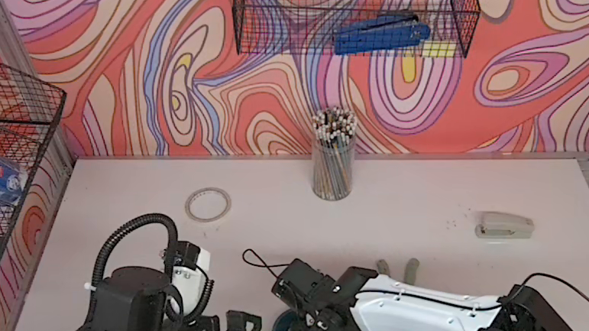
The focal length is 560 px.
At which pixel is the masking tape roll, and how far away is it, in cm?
(229, 204), 114.7 cm
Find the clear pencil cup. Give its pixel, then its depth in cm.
(334, 131), 102.3 cm
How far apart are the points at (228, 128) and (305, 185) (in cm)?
21.2
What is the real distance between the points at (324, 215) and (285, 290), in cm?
39.1
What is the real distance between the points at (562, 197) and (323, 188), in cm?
49.9
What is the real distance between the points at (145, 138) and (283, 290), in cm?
62.0
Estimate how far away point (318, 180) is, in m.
1.130
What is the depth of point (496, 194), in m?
1.171
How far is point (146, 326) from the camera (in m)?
0.547
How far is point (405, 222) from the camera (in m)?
1.116
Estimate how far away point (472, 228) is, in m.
1.113
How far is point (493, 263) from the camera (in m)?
1.058
